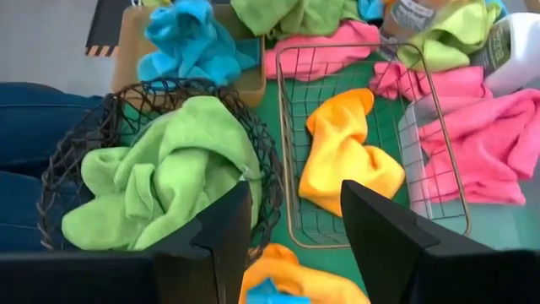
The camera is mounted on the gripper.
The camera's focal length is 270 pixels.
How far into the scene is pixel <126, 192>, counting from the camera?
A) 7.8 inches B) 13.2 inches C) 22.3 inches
B
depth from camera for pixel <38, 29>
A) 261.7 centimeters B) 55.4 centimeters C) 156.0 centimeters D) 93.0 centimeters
C
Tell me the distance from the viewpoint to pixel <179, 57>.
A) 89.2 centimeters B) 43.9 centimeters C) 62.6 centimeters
B
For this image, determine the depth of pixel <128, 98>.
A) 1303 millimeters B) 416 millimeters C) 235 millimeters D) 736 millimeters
B
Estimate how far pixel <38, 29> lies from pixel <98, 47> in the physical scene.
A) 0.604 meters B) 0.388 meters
B
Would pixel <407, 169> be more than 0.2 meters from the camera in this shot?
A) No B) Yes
B
